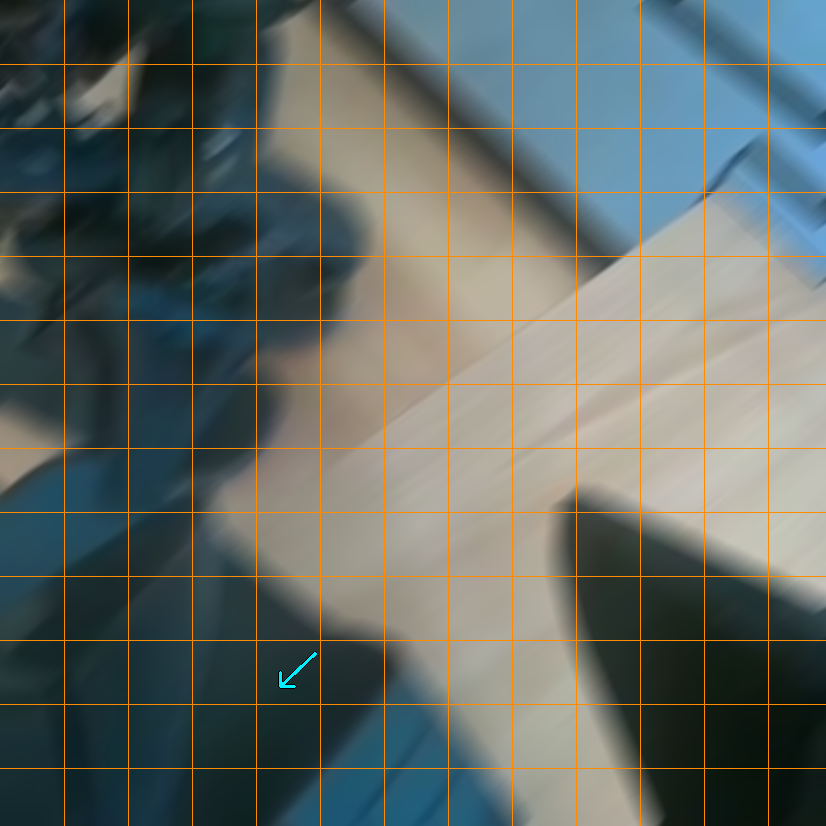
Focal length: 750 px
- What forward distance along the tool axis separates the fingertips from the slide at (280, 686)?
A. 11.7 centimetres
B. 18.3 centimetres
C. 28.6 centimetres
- A. 11.7 centimetres
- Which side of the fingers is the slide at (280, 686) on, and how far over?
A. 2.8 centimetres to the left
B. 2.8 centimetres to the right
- A. 2.8 centimetres to the left
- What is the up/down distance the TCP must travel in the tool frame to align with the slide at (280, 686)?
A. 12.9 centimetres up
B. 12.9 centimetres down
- B. 12.9 centimetres down
